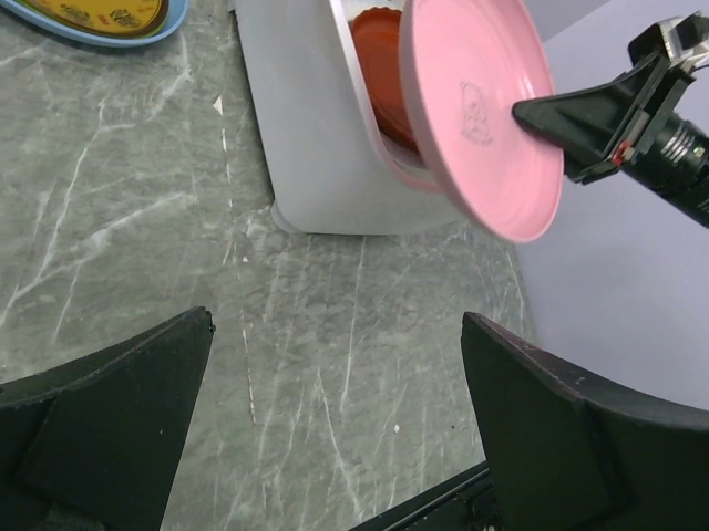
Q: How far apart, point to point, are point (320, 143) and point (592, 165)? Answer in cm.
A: 22.3
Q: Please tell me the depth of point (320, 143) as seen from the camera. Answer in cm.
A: 35.5
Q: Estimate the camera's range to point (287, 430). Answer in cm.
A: 38.0
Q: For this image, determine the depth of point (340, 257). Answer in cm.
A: 49.0
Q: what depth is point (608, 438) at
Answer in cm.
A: 6.3
